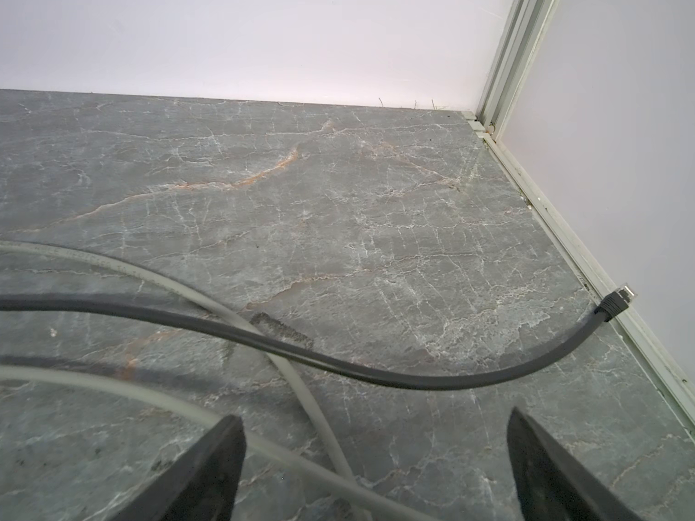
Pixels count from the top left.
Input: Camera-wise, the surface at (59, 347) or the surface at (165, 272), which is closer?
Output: The surface at (59, 347)
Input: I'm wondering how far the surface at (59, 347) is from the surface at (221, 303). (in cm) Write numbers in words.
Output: Eight centimetres
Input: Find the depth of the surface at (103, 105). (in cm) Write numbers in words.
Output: Thirty-four centimetres
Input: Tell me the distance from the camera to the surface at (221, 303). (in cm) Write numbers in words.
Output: Twenty centimetres
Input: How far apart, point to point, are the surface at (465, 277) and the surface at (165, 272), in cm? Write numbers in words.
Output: Twenty-one centimetres
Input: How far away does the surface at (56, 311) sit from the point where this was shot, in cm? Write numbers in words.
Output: Nineteen centimetres
